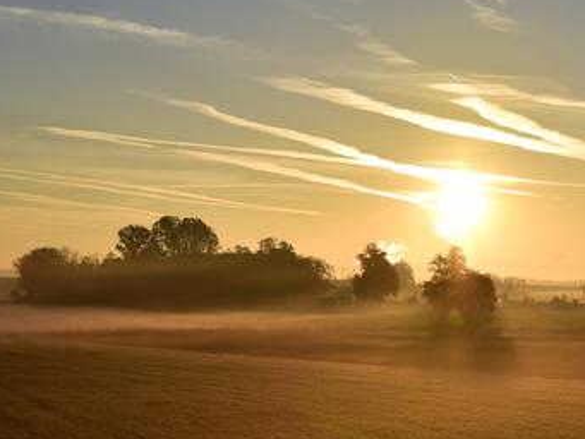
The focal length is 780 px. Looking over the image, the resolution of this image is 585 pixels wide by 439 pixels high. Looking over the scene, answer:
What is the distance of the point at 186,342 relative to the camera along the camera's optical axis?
79.6m

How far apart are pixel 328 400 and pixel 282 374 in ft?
35.0

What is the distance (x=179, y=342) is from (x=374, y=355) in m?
23.0

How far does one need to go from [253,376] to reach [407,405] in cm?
1382

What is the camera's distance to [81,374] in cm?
4785

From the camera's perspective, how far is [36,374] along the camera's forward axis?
48.1m

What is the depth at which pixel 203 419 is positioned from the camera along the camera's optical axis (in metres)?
32.9

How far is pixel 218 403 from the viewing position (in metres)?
36.8

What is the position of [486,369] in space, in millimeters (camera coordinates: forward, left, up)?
(53395, -13665, -10700)

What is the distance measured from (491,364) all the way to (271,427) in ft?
102

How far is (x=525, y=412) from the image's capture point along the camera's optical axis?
109ft

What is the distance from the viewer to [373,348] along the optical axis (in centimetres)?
7133

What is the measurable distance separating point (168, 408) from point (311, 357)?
28.5 meters

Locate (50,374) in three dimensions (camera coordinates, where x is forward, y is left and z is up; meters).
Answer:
(47.98, 13.52, -9.07)

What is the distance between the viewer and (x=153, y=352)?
63558 millimetres

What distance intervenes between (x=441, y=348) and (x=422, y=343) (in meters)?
5.54

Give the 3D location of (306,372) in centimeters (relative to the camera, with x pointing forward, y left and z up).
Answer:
(4900, -94, -966)

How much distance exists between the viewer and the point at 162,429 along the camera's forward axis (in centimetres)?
3092
